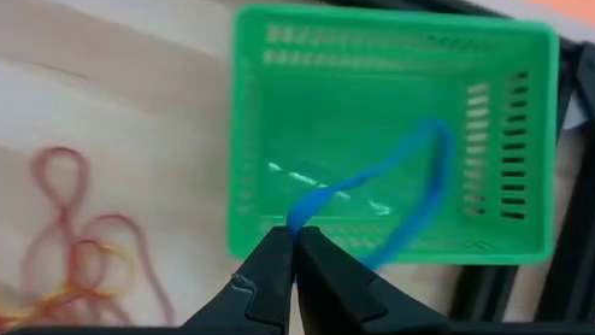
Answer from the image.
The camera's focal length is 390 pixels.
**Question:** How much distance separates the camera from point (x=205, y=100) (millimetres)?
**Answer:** 225

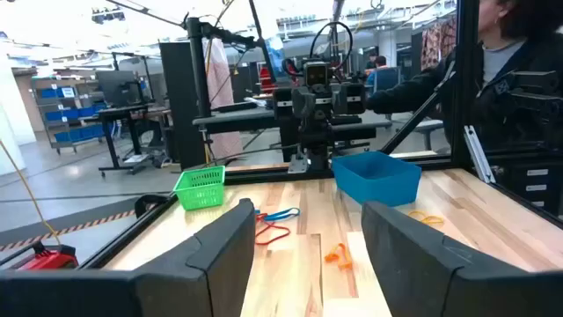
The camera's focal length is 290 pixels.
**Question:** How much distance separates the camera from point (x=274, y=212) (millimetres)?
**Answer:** 591

